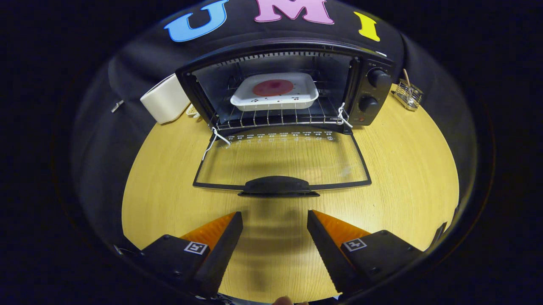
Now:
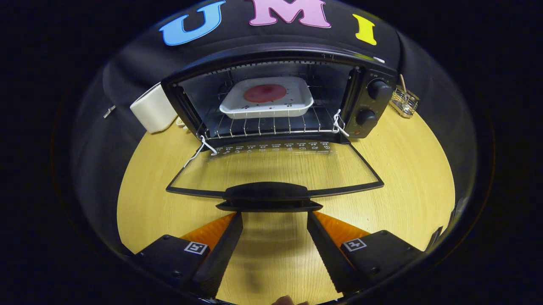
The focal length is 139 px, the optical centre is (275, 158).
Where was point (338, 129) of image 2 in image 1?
[343, 121]
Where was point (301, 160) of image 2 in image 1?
[307, 149]
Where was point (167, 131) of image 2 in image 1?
[177, 121]
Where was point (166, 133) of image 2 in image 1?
[177, 123]
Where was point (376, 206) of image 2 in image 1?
[378, 196]
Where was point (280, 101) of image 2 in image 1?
[287, 95]
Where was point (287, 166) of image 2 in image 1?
[294, 155]
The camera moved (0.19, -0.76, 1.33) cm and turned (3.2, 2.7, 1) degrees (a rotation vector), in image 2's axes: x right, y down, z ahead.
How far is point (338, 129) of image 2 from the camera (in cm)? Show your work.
Same point in image 1: (343, 121)
Lens distortion: too large to triangulate
Depth by eye ~ 20.3 cm
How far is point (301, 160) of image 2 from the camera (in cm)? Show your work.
Same point in image 1: (307, 149)
Lens distortion: small
Corrected for the turn = (307, 149) rotated by (-3.2, -2.7, -1) degrees = (300, 156)
Disparity in y = 156 - 160 = -4 px, too small to triangulate
Depth by eye ~ 23.0 cm
